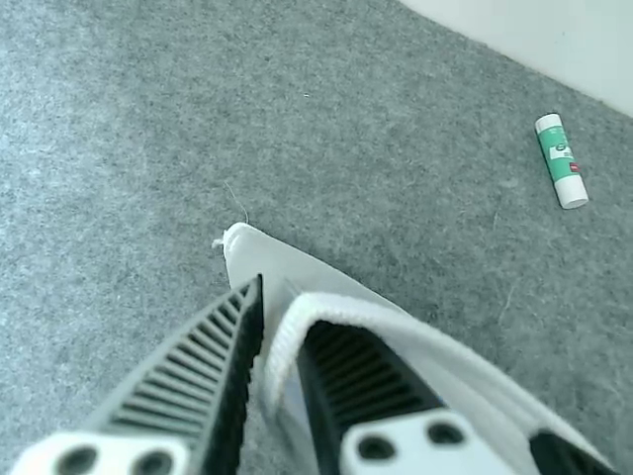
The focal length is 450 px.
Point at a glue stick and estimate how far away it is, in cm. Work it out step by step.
Position in the image: (561, 159)
Edge pixels: (545, 114), (576, 206)
Span in the image = sqrt((576 - 545)^2 + (206 - 114)^2) = 97 px
Actual span: about 9.3 cm
Depth = focal length * actual span / span in the image = 450 * 9.3 / 97 = 43.1 cm
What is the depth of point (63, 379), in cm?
28.1
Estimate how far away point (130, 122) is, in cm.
36.2
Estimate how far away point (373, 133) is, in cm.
39.7
